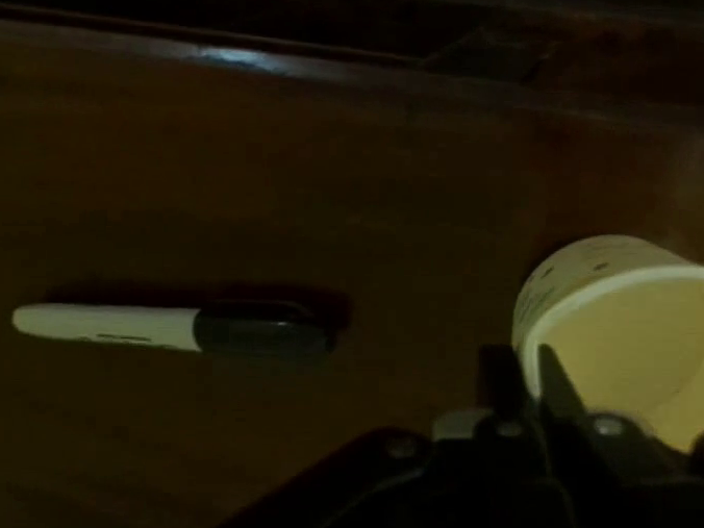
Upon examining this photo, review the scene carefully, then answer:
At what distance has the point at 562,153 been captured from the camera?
238 mm

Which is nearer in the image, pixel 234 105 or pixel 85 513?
pixel 234 105

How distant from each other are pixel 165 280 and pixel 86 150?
0.185 ft

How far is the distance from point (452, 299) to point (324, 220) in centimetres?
5.4

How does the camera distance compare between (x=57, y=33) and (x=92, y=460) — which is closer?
(x=57, y=33)

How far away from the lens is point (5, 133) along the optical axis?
30.1 cm

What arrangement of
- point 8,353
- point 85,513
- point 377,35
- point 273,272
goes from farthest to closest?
1. point 377,35
2. point 85,513
3. point 8,353
4. point 273,272

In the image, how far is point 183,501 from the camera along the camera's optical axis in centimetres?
35.3

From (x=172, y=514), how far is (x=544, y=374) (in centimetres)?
26.4

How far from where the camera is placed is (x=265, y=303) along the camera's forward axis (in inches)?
11.32

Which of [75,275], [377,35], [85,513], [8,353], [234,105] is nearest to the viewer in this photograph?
[234,105]

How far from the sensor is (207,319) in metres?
0.284

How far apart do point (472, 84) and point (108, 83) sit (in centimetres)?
12.9

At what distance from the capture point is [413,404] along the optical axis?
0.962 ft

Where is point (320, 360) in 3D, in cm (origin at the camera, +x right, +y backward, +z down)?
(-1.2, -29.9, 3.8)

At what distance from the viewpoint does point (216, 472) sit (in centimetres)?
34.0

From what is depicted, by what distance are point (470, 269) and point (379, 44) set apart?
0.267 metres

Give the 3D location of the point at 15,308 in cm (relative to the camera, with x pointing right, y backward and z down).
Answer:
(-14.5, -33.6, 2.0)

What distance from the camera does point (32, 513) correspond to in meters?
0.390

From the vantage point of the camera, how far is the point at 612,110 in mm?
231

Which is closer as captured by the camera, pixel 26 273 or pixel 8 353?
pixel 26 273

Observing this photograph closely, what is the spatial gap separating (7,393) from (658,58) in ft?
1.280

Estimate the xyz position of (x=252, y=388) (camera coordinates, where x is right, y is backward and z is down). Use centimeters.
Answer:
(-4.1, -31.4, 5.2)
